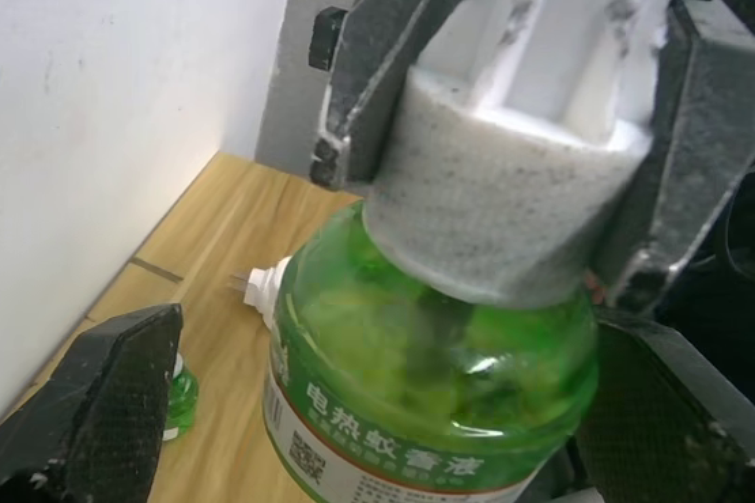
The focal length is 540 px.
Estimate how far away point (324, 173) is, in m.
0.061
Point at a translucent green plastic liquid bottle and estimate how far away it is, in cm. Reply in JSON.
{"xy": [418, 404], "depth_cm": 6.8}
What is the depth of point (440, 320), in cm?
6.7
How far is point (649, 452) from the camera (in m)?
0.071
